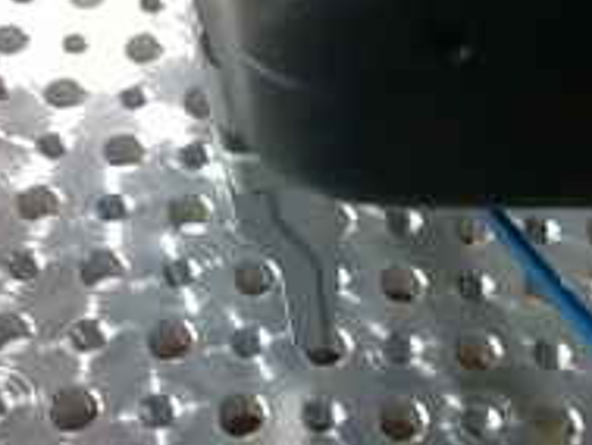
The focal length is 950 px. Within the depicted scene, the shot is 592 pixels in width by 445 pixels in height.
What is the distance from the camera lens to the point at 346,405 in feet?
0.559

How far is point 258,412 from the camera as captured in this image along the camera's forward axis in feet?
0.568

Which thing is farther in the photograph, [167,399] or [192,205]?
[192,205]

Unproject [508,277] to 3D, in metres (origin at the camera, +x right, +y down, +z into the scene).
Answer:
(0.042, 0.011, 0.184)

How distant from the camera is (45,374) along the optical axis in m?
0.176

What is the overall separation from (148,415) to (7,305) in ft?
0.115

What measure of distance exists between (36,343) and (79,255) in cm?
1.9

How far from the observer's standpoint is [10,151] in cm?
20.4

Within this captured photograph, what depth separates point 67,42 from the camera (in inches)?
8.70

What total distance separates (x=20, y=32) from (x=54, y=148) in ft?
0.111

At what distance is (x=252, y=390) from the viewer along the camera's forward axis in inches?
6.80

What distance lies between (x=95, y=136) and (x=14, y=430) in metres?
0.065

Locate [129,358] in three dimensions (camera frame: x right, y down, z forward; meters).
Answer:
(-0.030, 0.025, 0.177)

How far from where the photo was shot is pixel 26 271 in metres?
0.188

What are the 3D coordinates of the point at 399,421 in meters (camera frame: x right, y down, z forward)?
(0.018, 0.036, 0.170)

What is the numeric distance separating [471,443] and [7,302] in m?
0.089

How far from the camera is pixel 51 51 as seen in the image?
0.220m

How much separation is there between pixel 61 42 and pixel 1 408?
0.086 meters

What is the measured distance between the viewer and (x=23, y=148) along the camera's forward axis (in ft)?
0.671
